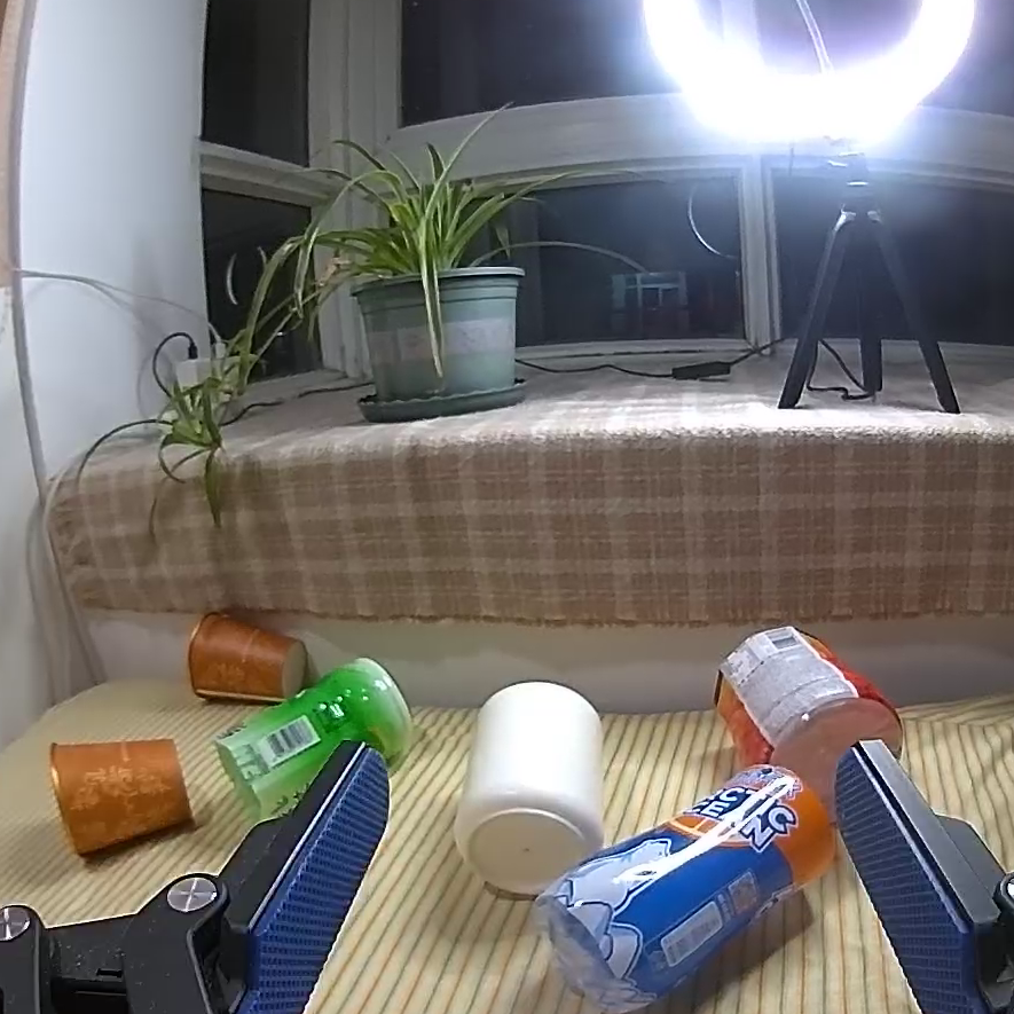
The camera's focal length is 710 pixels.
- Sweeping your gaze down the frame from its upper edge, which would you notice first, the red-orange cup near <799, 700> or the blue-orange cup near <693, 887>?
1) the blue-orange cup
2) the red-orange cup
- 2) the red-orange cup
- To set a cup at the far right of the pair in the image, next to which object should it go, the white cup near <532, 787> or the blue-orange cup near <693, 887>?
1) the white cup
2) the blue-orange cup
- 2) the blue-orange cup
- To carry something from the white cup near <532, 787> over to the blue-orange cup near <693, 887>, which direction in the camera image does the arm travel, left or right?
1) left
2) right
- 2) right
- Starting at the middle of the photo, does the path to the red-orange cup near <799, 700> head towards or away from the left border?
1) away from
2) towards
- 1) away from
